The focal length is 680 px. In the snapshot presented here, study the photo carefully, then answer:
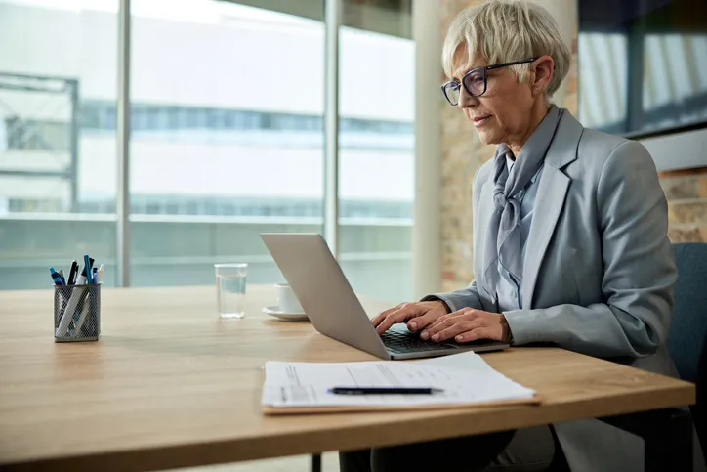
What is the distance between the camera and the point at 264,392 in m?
0.79

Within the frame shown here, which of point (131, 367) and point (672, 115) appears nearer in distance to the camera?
point (131, 367)

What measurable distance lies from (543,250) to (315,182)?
329 centimetres

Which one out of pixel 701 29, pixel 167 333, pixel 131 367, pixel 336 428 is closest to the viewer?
pixel 336 428

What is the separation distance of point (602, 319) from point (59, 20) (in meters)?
3.56

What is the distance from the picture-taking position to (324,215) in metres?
4.53

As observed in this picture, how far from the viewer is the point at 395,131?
4602mm

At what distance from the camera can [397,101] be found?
460 centimetres

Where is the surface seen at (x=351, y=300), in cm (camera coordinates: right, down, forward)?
(0, 10, 104)

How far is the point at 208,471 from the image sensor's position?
229 cm

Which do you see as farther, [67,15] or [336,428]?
[67,15]

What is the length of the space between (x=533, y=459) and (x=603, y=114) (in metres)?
1.62

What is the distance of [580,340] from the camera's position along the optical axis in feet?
3.66

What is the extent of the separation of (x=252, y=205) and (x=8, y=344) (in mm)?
3141

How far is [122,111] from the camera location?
382 centimetres

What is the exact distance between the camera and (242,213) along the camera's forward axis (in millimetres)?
4254

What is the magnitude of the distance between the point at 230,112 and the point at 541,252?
3.22 meters

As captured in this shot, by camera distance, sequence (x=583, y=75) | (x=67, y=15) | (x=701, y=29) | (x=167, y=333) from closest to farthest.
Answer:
(x=167, y=333)
(x=701, y=29)
(x=583, y=75)
(x=67, y=15)

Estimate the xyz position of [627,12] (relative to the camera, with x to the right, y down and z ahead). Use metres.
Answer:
(0.91, -0.74, 2.25)

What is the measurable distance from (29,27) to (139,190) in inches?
40.8

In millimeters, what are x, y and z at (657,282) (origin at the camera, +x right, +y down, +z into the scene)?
(533, 82, 1188)

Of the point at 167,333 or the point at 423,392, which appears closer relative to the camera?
the point at 423,392

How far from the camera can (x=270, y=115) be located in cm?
433
